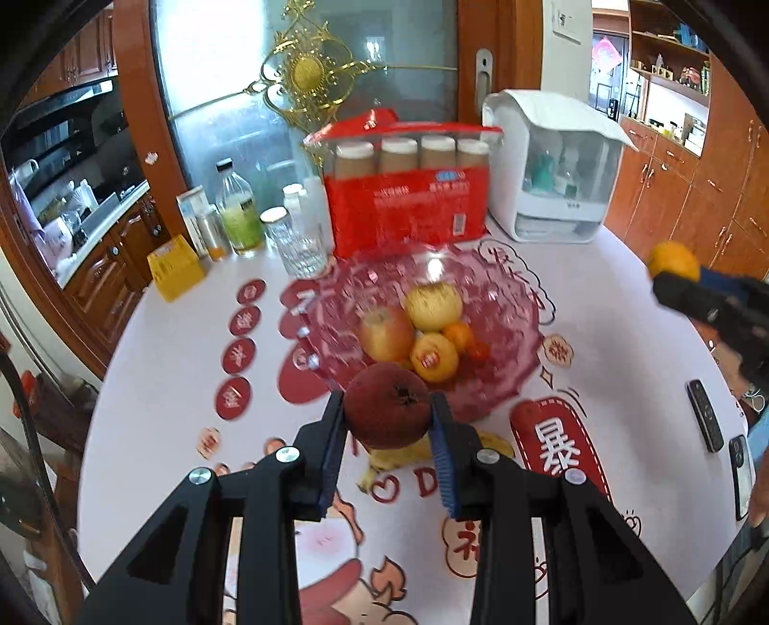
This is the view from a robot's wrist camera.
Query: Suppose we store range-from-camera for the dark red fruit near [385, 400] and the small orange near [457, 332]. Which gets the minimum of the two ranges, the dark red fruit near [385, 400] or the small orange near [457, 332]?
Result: the dark red fruit
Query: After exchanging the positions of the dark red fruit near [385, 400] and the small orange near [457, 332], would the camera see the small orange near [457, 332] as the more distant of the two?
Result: no
